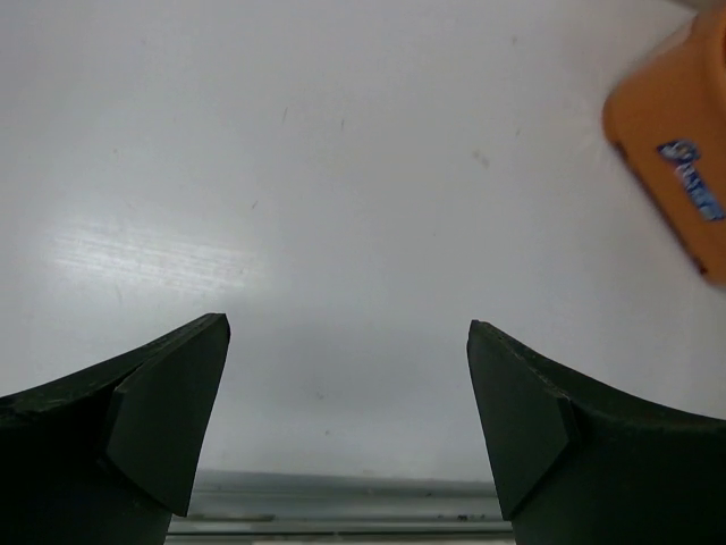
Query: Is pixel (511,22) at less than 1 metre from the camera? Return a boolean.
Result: True
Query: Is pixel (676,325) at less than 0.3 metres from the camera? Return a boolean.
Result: False
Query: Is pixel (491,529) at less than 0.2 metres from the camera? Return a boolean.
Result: False
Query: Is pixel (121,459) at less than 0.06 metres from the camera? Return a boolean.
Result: False
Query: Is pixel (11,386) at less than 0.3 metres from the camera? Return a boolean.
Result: False
